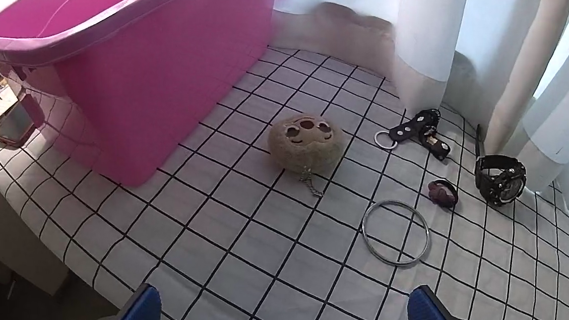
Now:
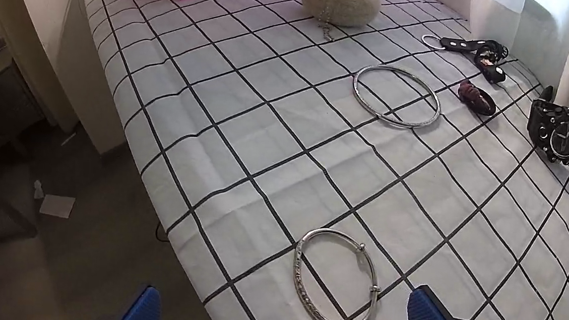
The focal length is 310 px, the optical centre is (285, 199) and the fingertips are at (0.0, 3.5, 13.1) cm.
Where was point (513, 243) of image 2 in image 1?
[500, 294]
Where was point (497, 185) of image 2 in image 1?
[478, 261]
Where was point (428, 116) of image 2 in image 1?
[423, 237]
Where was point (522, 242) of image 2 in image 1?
[504, 288]
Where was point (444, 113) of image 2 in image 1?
[430, 226]
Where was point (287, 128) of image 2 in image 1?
[350, 315]
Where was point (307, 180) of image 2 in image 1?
out of view
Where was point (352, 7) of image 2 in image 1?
[330, 158]
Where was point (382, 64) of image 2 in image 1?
[370, 202]
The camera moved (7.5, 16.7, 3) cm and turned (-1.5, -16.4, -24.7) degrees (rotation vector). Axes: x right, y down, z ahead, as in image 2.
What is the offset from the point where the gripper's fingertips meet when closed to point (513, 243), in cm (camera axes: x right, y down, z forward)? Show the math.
Match in image 1: (500, 294)
Lens distortion: too large to triangulate
Depth by eye ≈ 16.7 cm
Right of the camera ≈ 15.5 cm
Down from the camera ≈ 3.0 cm
From the fingertips = (right, down, depth) - fingertips = (15.5, 3.0, 16.7) - (0.0, 3.5, 13.1) = (15.5, -0.5, 3.6) cm
Would the fingertips close on that exact spot? no
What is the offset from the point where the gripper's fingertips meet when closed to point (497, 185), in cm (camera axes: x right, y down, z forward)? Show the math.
Match in image 1: (478, 261)
Lens distortion: too large to triangulate
Depth by eye ≈ 18.9 cm
Right of the camera ≈ 15.6 cm
Down from the camera ≈ -1.1 cm
From the fingertips = (right, down, depth) - fingertips = (15.6, -1.1, 18.9) - (0.0, 3.5, 13.1) = (15.6, -4.6, 5.8) cm
Would the fingertips close on that exact spot? no
